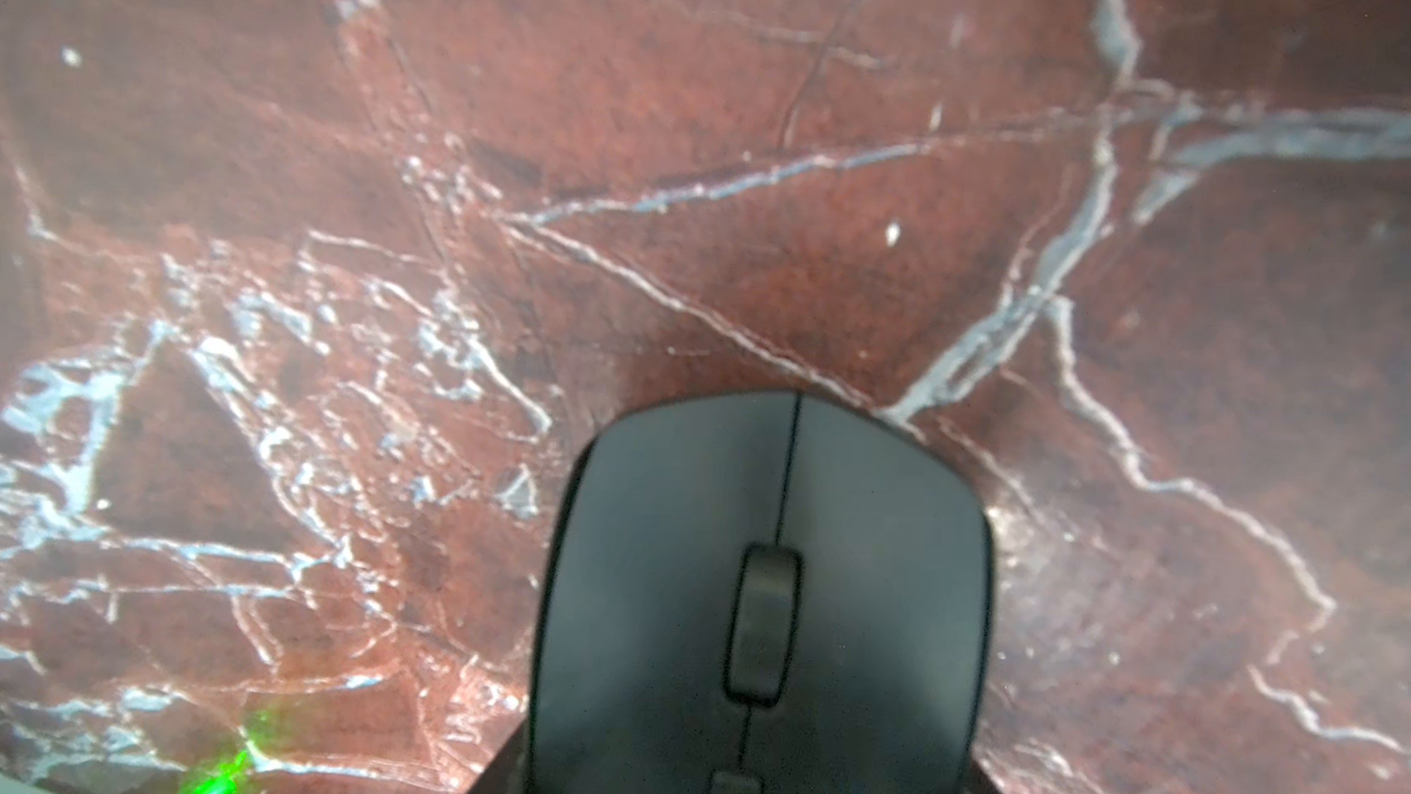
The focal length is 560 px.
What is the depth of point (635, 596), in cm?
6.7
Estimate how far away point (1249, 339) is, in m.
0.067
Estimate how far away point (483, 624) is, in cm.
10.2
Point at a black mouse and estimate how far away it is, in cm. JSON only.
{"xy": [763, 639], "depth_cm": 6.4}
